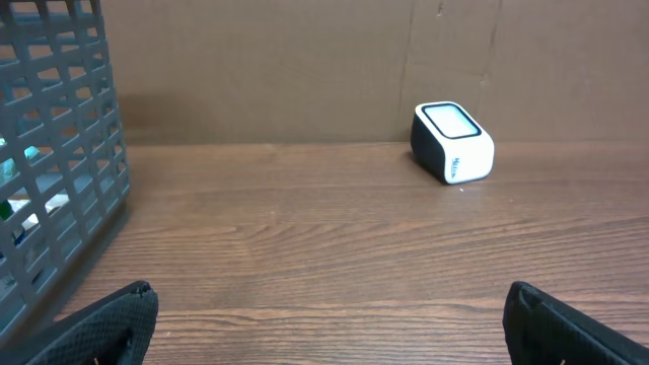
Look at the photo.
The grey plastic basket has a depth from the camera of 10.7 inches.
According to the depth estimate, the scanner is 18.6 inches from the camera.
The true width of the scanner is 4.8 inches.
